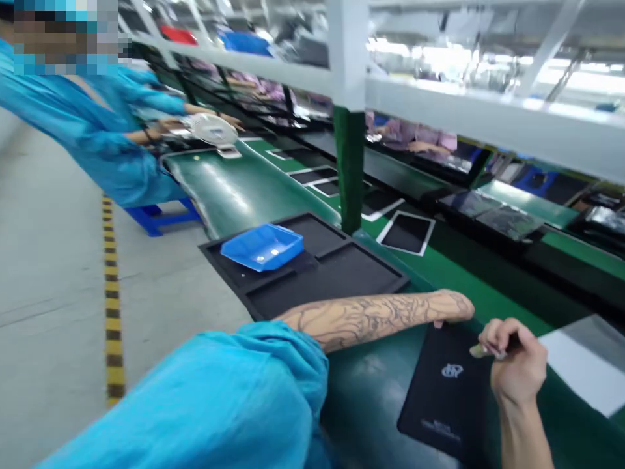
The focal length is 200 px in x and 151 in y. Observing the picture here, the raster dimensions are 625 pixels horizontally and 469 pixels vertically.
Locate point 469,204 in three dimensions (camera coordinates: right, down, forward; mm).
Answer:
(601, -162, 645)

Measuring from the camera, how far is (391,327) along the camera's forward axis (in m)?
0.24

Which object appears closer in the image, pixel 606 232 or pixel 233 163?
pixel 606 232

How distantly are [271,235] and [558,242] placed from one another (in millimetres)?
939

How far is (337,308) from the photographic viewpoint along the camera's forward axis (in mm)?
240

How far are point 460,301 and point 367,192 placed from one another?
2.118ft

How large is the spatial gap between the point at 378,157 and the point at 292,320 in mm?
1311

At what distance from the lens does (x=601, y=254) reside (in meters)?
0.38

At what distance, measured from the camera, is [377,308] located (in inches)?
9.38

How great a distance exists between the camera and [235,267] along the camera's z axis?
1.969ft

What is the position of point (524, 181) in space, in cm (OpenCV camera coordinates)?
(244.0, -86.4, 168.3)

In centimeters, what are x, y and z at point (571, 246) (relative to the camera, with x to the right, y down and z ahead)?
(85.6, 5.8, 42.2)

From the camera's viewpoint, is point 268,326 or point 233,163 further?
point 233,163

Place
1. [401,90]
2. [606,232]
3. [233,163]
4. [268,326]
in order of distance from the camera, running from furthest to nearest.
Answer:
[233,163]
[606,232]
[401,90]
[268,326]

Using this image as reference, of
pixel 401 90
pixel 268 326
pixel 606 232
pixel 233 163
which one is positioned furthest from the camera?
pixel 233 163

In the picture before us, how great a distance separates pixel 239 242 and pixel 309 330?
429mm

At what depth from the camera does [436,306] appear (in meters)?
0.25

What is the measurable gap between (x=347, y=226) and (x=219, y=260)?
1.054 ft

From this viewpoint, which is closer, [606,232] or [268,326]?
[268,326]

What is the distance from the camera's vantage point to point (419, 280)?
442mm

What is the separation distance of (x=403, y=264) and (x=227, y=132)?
44.69 inches

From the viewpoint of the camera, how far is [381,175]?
1.26 m

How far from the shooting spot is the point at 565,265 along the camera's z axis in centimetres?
38.9
